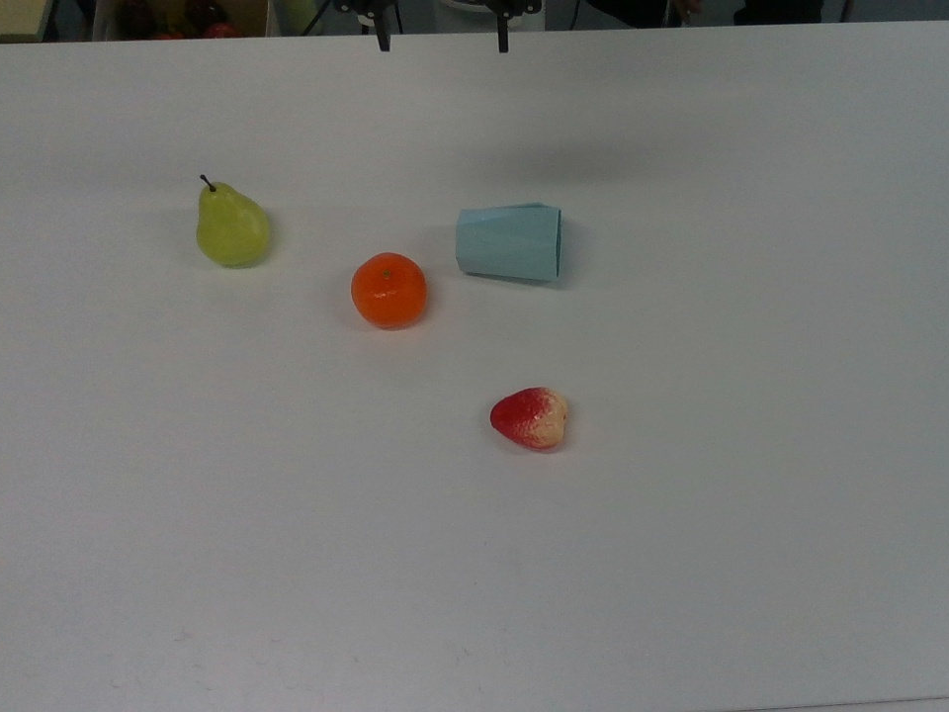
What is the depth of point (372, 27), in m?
0.68
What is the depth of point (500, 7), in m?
0.65
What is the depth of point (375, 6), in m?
0.65
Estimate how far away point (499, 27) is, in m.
0.67
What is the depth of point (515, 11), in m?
0.66
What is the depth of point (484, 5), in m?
0.64
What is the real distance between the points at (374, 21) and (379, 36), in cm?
1.6
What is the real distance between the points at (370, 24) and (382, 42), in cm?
1.7
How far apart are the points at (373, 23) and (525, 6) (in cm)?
11.9
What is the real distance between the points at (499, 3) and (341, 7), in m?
0.12
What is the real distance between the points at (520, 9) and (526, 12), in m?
0.007
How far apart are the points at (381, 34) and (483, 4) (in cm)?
9.0
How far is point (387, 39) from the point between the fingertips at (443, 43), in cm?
4.4
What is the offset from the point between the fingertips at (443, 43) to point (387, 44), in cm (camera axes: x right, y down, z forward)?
-4.3, 0.5, -1.2
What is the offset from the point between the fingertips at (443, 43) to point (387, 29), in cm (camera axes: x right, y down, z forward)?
-4.3, -0.7, -1.2
